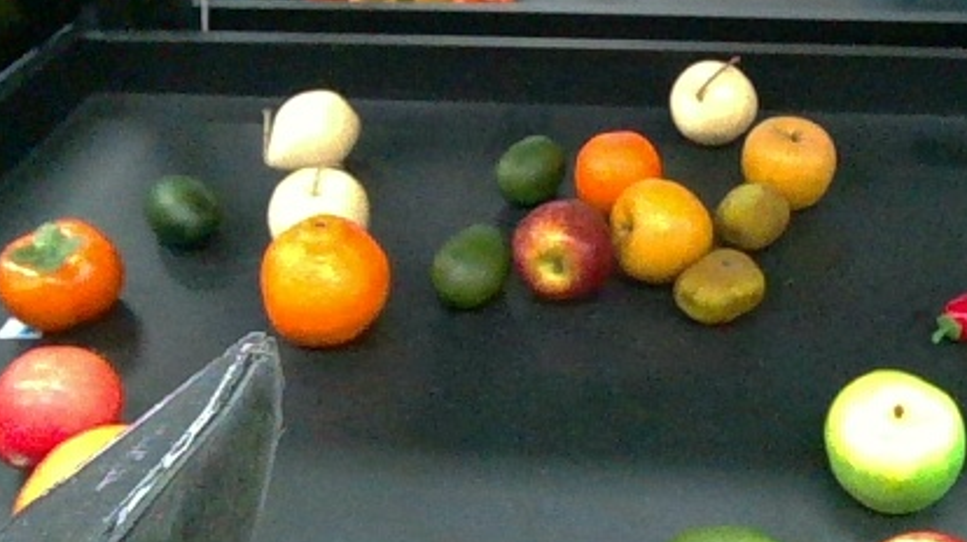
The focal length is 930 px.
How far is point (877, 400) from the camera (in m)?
0.581
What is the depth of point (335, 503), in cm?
59.0
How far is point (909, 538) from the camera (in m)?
0.498
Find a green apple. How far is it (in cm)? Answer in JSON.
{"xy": [893, 440], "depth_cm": 56.1}
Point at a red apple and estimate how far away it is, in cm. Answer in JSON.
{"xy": [564, 251], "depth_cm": 72.9}
